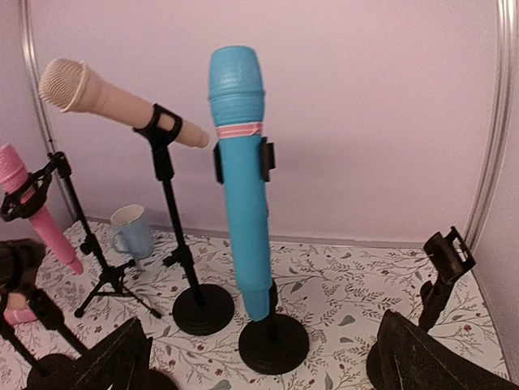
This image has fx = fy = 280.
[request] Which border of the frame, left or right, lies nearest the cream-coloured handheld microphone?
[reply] Left.
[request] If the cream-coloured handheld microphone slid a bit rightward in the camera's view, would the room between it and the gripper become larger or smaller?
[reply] Smaller.
